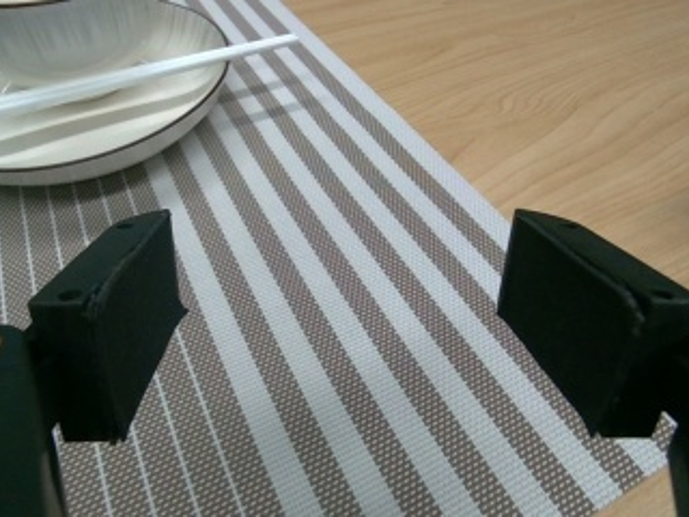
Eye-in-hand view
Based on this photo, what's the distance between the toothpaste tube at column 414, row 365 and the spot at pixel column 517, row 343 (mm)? I'd need a view that shows the toothpaste tube, and this one doesn't.
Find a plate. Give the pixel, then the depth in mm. column 72, row 138, 249 millimetres
